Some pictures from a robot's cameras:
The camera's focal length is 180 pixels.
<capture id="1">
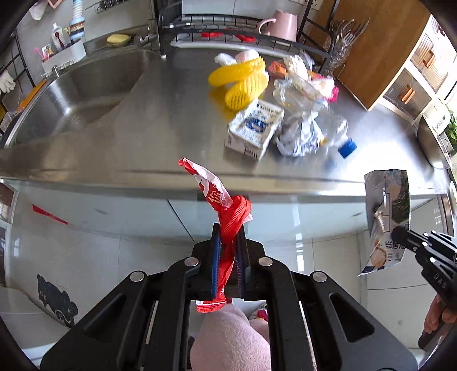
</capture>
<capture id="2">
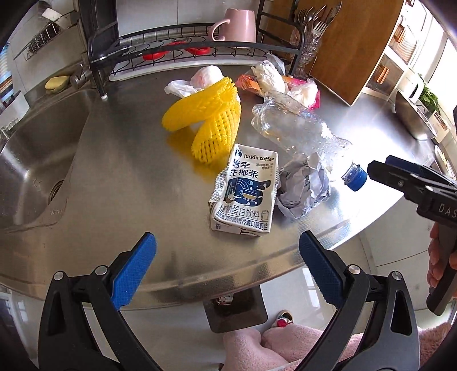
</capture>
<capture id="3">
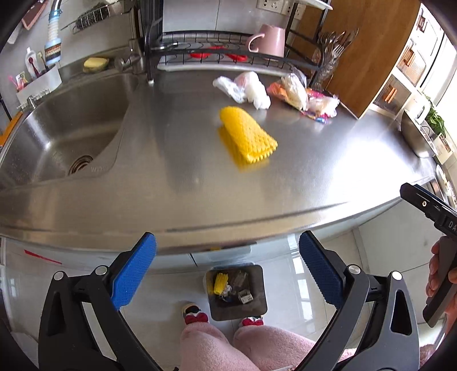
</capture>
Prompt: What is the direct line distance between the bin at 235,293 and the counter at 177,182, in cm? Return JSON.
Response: {"answer_cm": 66.0}

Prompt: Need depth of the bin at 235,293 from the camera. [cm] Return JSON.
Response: {"answer_cm": 65.2}

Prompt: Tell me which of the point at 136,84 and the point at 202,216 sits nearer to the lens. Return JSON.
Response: {"answer": "point at 202,216"}

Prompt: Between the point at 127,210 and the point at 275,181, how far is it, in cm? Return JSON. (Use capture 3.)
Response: {"answer_cm": 18.4}

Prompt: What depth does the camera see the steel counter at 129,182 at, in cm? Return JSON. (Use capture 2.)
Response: {"answer_cm": 17.0}

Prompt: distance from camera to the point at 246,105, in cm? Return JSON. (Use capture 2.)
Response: {"answer_cm": 25.6}

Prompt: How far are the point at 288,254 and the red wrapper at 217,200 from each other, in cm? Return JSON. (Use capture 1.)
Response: {"answer_cm": 96.9}

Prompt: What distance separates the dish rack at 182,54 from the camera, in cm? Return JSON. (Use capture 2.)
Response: {"answer_cm": 26.3}

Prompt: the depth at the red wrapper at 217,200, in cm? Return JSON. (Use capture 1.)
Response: {"answer_cm": 11.3}

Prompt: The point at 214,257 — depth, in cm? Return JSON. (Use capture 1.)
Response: {"answer_cm": 7.9}

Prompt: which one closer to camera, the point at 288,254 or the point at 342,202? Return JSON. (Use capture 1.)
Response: {"answer": "point at 342,202"}

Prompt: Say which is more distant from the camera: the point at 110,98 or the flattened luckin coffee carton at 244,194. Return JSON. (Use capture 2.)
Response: {"answer": "point at 110,98"}

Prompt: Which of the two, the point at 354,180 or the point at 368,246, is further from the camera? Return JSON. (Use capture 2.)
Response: {"answer": "point at 368,246"}

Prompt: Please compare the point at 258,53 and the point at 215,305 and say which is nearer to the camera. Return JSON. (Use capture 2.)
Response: {"answer": "point at 258,53"}

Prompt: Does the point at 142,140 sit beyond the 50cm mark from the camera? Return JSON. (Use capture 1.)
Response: {"answer": false}

